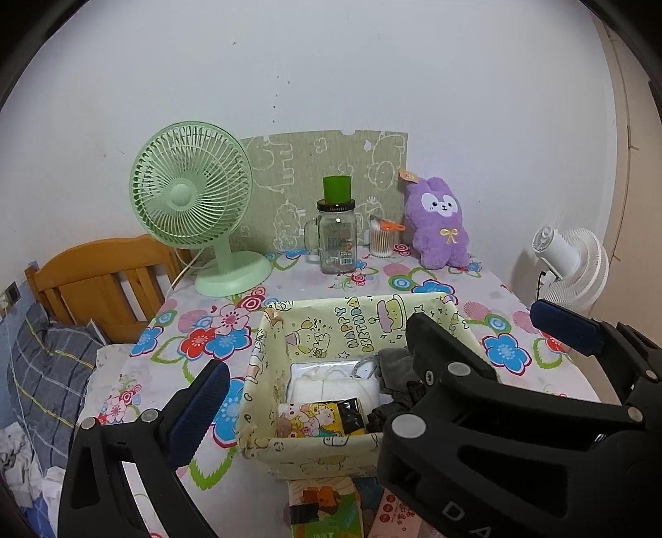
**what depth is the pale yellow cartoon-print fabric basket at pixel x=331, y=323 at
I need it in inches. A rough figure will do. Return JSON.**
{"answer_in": 11}

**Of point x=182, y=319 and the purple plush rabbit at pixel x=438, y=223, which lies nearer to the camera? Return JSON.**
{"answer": "point x=182, y=319"}

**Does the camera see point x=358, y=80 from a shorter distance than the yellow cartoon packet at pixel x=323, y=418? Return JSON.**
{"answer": false}

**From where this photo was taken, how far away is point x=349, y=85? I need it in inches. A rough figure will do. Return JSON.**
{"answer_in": 17}

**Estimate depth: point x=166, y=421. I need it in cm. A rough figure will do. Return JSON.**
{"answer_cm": 6}

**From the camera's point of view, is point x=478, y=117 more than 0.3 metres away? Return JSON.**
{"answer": true}

